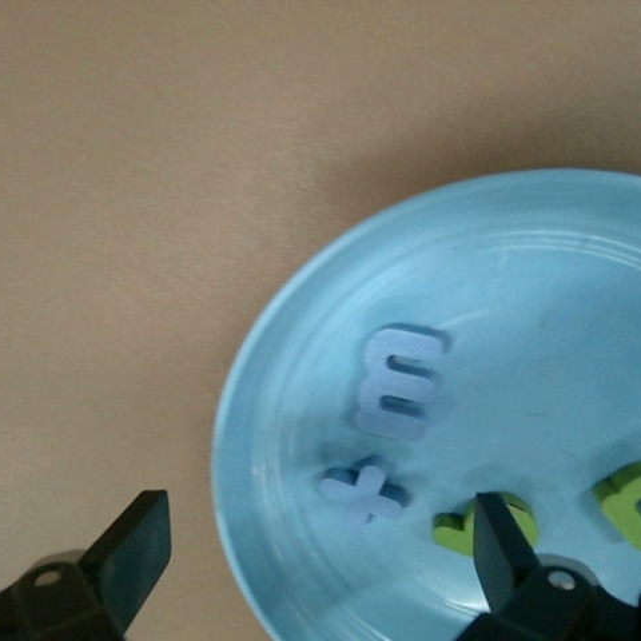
- Sideways distance, fingertips to the blue plate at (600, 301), in centimetres? A rough figure will do. Use a full sentence.
- The lateral move that lines the hand up with the blue plate is 9 centimeters to the right.
- What's the image-vertical offset of the blue plate from the gripper's line in the wrist camera, in centimetres? A rough figure will do. Use a full sentence.
- Aligning the fingers with the blue plate, as seen in the wrist camera, takes a vertical move of 7 centimeters up.
